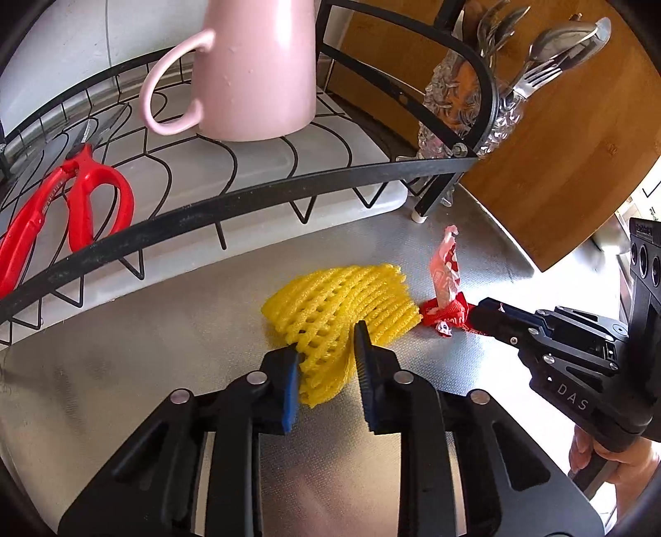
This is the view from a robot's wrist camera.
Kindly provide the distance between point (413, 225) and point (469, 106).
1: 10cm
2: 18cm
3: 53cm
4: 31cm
1
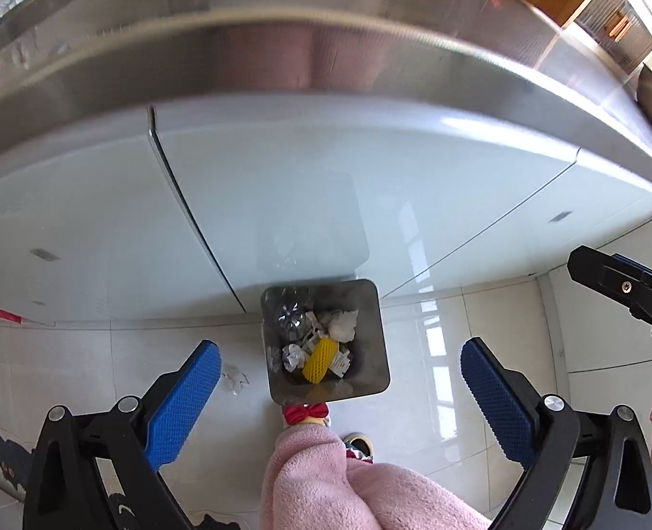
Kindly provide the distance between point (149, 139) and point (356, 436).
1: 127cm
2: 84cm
2
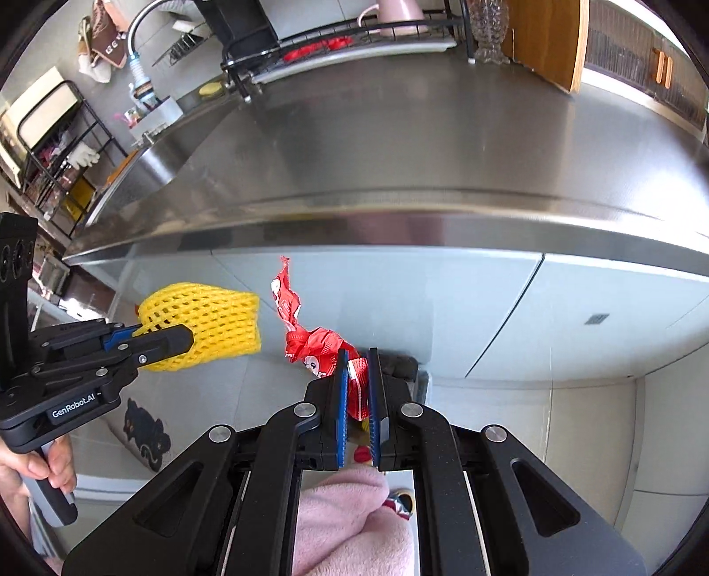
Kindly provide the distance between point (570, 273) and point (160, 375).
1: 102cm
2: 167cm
2
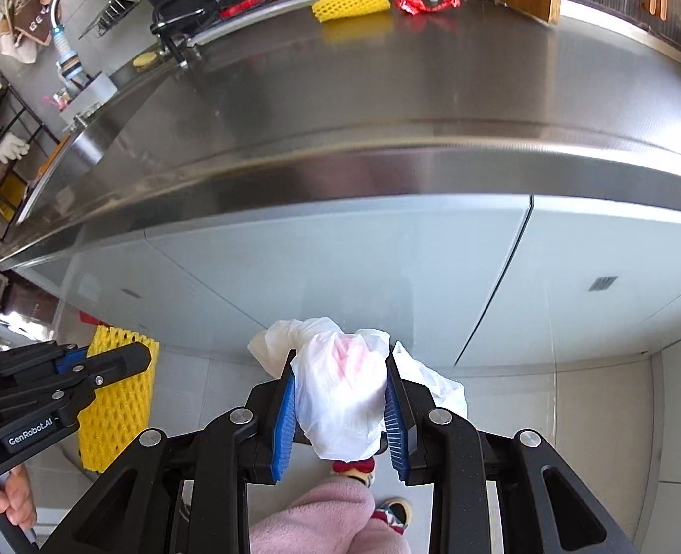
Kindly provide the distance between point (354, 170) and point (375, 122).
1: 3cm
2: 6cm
1
